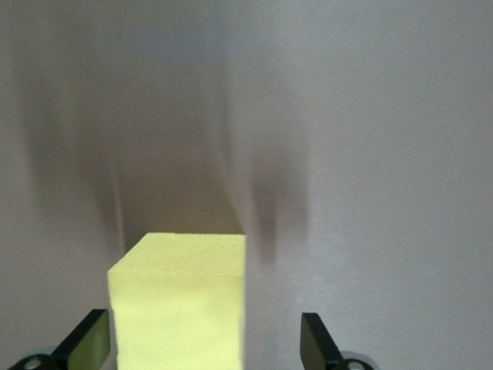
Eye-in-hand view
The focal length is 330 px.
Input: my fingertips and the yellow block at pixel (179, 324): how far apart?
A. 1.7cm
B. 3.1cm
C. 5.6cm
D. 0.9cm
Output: B
